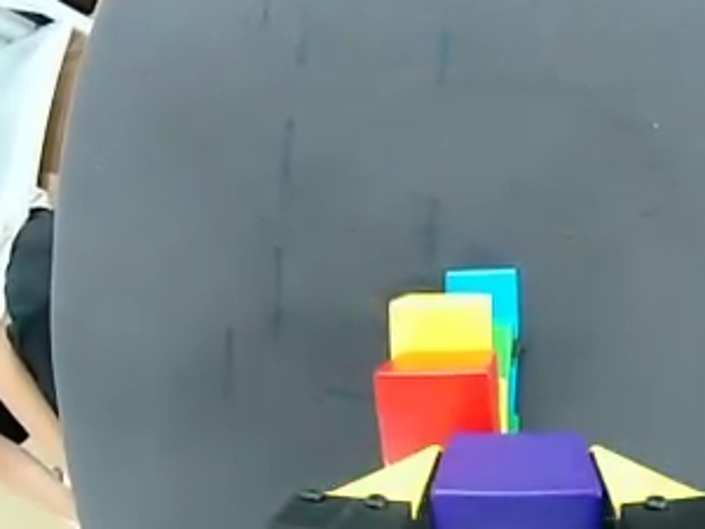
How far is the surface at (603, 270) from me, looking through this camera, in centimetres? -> 21 centimetres
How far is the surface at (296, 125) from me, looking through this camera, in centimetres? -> 27 centimetres
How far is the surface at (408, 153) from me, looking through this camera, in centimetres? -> 25 centimetres
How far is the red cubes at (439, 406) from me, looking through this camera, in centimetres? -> 12 centimetres
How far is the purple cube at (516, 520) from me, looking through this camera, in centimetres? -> 8 centimetres
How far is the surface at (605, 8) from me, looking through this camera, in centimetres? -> 21 centimetres
